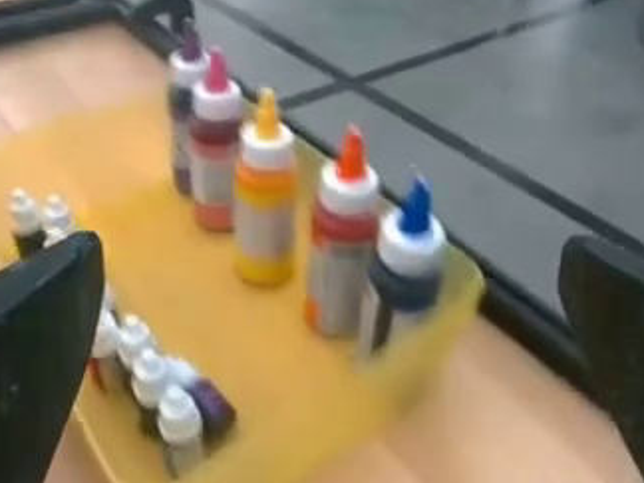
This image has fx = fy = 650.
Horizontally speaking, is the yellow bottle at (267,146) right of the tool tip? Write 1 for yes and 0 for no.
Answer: 0
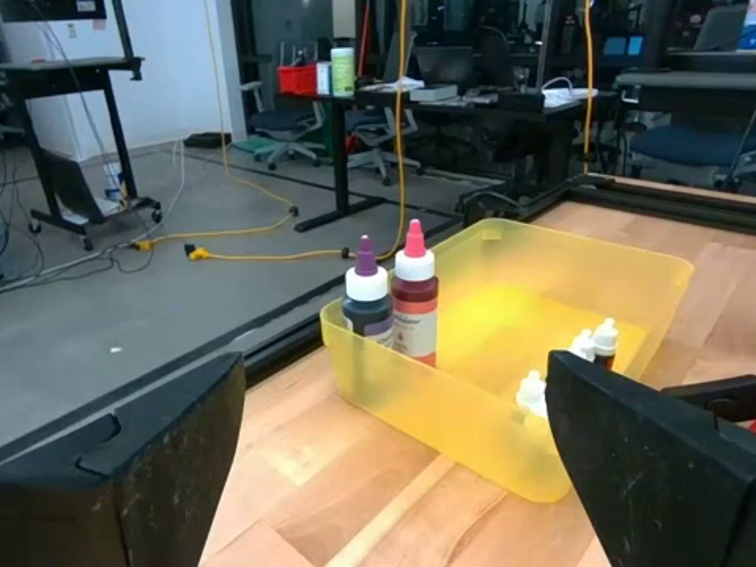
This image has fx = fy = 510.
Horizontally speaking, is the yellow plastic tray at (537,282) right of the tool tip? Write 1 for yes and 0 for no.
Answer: 1
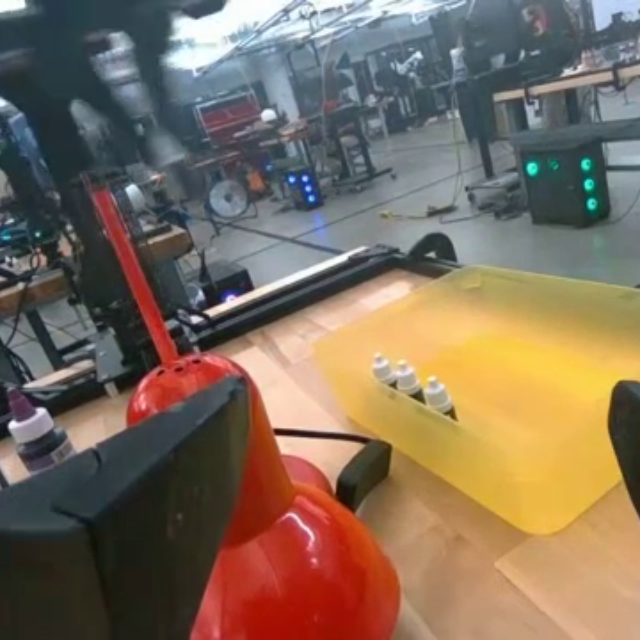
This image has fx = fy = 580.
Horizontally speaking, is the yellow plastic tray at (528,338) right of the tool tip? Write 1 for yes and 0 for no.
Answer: 1
